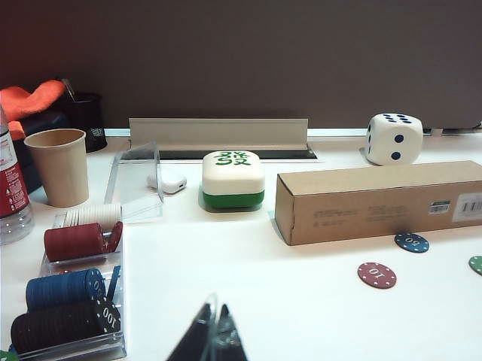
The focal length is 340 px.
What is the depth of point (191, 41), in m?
0.660
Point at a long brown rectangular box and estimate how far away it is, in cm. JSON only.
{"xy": [380, 201], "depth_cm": 40.6}
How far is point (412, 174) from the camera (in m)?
0.439
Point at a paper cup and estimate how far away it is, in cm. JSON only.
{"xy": [59, 166], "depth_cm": 45.0}
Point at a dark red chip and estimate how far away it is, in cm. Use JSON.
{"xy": [376, 274], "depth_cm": 36.0}
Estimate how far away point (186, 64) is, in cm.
67.9
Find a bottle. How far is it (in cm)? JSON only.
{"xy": [13, 195], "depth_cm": 38.8}
